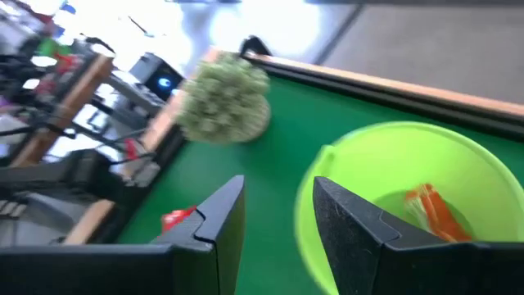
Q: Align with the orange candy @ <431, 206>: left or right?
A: right
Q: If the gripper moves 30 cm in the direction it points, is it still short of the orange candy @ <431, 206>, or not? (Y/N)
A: N
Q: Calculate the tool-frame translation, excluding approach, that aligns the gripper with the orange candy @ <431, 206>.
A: right by 15.4 cm, down by 8.8 cm
